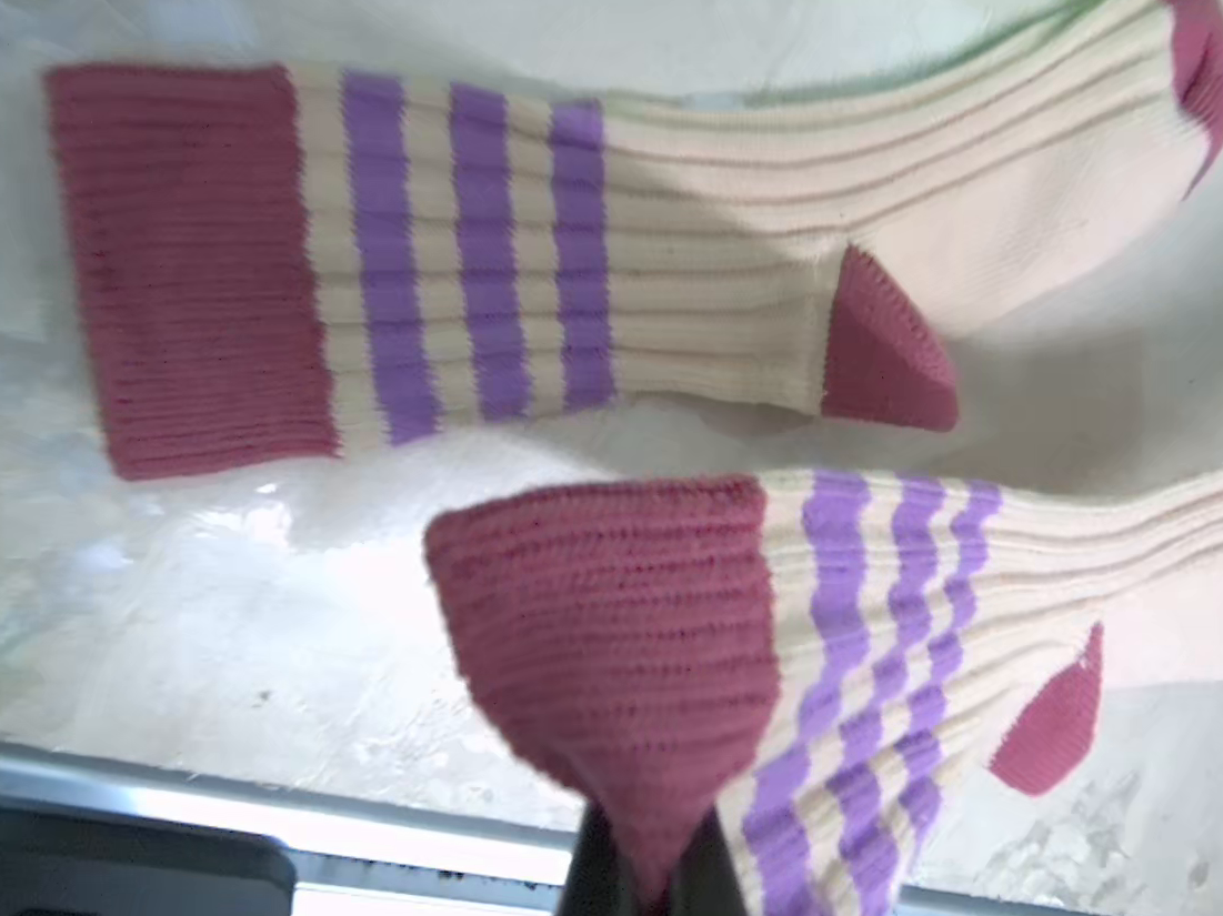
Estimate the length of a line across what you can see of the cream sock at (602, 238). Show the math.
Real span ≈ 29.3 cm
Edges: (80, 286), (1191, 185)
Apparent span = √((1191 - 80)² + (286 - 185)²) = 1116 px
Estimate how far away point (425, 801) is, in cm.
18.7
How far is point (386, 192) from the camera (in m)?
0.157
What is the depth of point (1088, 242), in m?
0.231
